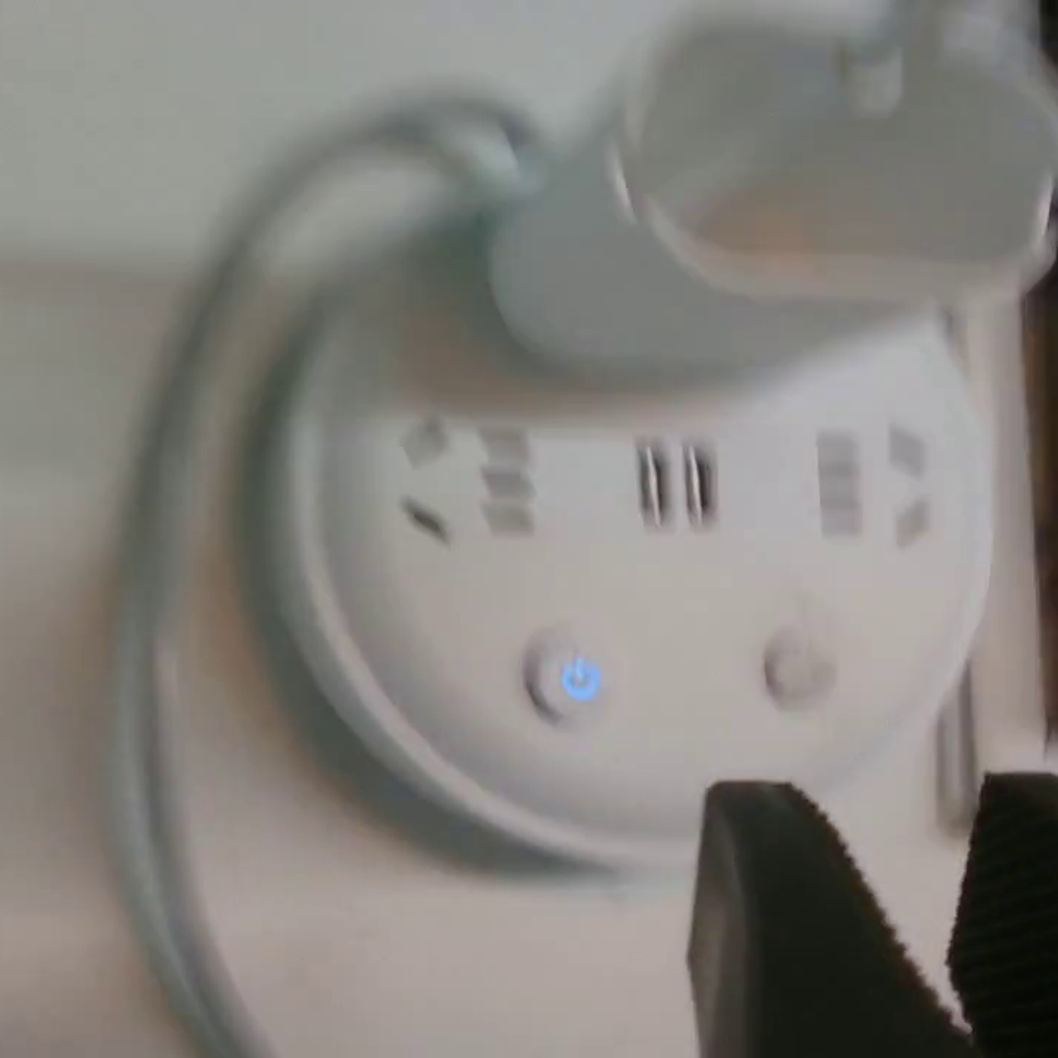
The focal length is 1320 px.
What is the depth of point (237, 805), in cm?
25.2
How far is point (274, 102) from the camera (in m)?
0.280
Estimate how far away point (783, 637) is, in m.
0.250
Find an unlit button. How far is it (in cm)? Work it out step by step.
Pixel: (792, 670)
Edges: (768, 644), (820, 696)
Apparent size = sqrt((820 - 768)**2 + (696 - 644)**2) = 74 px
Real size ~ 1.4 cm
Distance from the camera = focal length * real size / apparent size = 1320 * 1.4 / 74 = 25.0 cm
